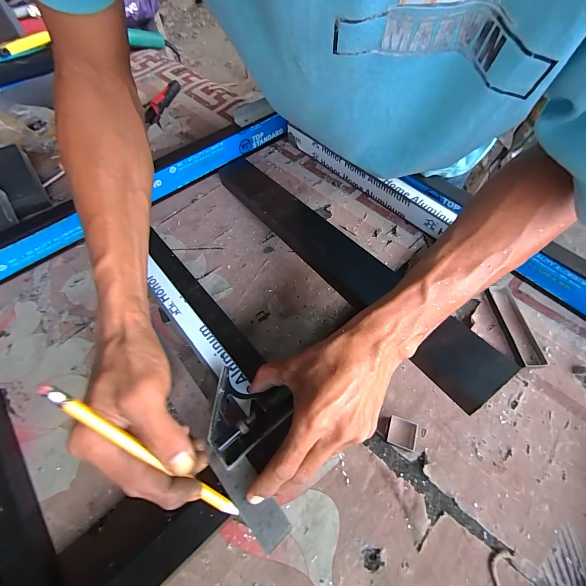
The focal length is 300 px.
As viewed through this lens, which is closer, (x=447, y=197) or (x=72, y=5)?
(x=72, y=5)

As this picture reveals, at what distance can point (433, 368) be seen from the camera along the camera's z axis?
0.259 m

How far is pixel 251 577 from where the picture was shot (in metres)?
0.242

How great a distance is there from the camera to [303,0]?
0.165 metres

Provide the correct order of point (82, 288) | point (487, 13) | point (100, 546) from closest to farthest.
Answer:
1. point (487, 13)
2. point (100, 546)
3. point (82, 288)

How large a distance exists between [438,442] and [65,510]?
0.349 meters

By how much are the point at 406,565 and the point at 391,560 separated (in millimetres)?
12

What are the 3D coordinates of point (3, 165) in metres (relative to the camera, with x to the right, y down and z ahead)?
(-0.425, -0.187, 0.437)

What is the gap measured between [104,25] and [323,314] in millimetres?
329

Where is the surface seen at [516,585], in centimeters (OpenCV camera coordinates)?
(17.7, 23.1, 23.5)

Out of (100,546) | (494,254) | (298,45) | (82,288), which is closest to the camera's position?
(298,45)

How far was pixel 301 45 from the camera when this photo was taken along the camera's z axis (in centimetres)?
19.2

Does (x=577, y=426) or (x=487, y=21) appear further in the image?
(x=577, y=426)

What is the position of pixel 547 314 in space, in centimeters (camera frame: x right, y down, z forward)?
(30.5, 2.6, 35.6)

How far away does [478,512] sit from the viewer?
0.259 m

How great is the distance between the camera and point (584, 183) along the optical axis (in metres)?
0.188

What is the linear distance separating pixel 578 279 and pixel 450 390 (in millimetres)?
227

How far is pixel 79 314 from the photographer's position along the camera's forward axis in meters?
0.370

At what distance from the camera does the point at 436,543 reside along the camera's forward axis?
0.251m

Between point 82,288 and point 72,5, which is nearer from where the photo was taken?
point 72,5

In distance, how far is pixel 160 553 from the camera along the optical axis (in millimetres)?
210

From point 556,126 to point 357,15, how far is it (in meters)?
0.143

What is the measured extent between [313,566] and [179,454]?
158mm
